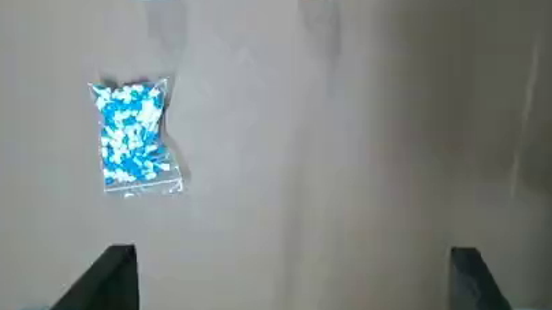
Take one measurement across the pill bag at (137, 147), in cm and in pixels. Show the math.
Physical span ≈ 13.1 cm
Edge pixels: (129, 85), (144, 193)
Span in the image = √((144 − 129)² + (193 − 85)²) = 109 px
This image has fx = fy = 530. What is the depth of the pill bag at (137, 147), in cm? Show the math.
Depth = focal length × physical span ÷ span in the image = 530 × 13.1 ÷ 109 = 63.7 cm
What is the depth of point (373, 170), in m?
0.63
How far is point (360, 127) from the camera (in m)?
0.62
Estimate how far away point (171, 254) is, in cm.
64.3
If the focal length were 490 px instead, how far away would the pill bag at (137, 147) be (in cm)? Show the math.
Depth = focal length × physical span ÷ span in the image = 490 × 13.1 ÷ 109 = 58.9 cm
